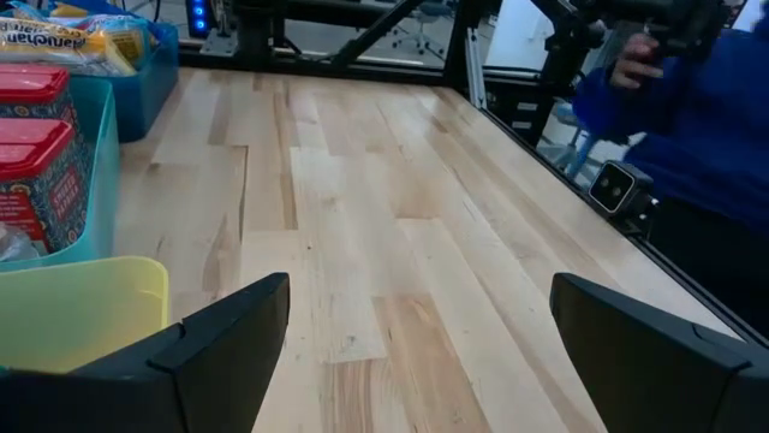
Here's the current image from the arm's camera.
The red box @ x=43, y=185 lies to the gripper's left.
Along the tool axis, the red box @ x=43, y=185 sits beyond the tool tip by 108 millimeters.
